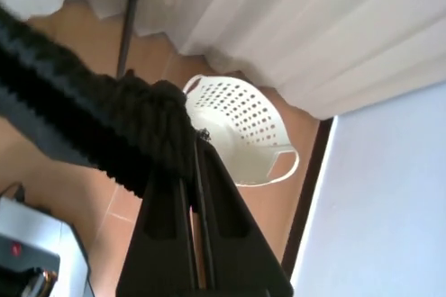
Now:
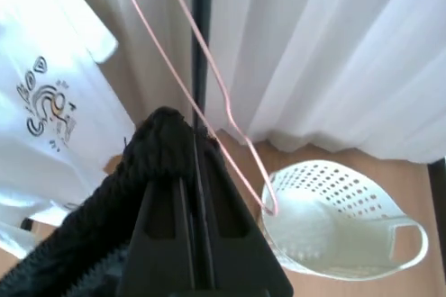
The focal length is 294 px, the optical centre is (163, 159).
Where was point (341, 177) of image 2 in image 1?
[254, 104]
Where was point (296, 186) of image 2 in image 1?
[214, 106]
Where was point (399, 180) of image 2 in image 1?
[296, 127]
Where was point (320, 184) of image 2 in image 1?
[235, 108]
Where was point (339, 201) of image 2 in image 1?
[245, 128]
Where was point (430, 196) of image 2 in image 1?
[312, 145]
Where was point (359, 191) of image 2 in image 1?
[264, 120]
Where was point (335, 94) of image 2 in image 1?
[276, 20]
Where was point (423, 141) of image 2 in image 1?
[325, 95]
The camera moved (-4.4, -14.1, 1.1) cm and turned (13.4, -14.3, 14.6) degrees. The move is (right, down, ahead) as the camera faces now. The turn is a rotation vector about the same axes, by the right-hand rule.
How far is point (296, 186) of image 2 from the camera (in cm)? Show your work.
In image 1: (214, 106)
Lens distortion: small
Corrected for the turn = (214, 106) rotated by (-13.4, 14.3, -14.6) degrees = (285, 152)
Shift in y = 152 − 186 = -34 px
Pixels from centre = 152 − 159 = -7 px
Depth = (focal length × move down − pixels from centre × move ahead) / shift = (294 × (-14.1) − (-7) × 1.1) / (-34) = (-4145.4 − (-7.7)) / (-34) = -4137.7 / (-34) = 121.7 cm
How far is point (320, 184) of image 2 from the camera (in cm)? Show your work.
In image 1: (235, 108)
Lens distortion: small
Corrected for the turn = (235, 108) rotated by (-13.4, 14.3, -14.6) degrees = (309, 148)
Shift in y = 148 − 184 = -36 px
Pixels from centre = 148 − 159 = -11 px
Depth = (focal length × move down − pixels from centre × move ahead) / shift = (294 × (-14.1) − (-11) × 1.1) / (-36) = (-4145.4 − (-12.1)) / (-36) = -4133.3 / (-36) = 114.8 cm
